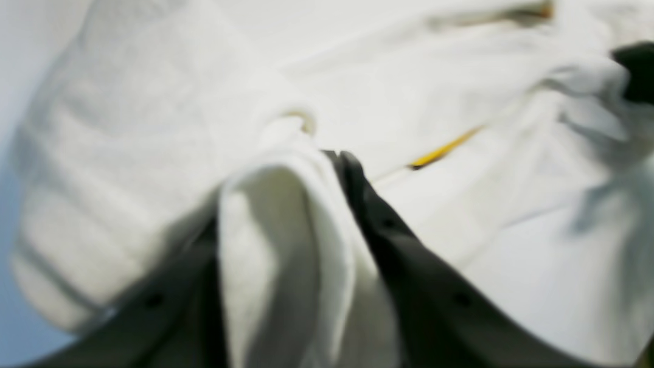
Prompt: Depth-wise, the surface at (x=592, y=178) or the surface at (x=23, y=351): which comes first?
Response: the surface at (x=23, y=351)

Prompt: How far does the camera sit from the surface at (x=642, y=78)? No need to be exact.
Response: 0.24 m

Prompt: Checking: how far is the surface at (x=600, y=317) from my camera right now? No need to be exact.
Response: 0.25 m

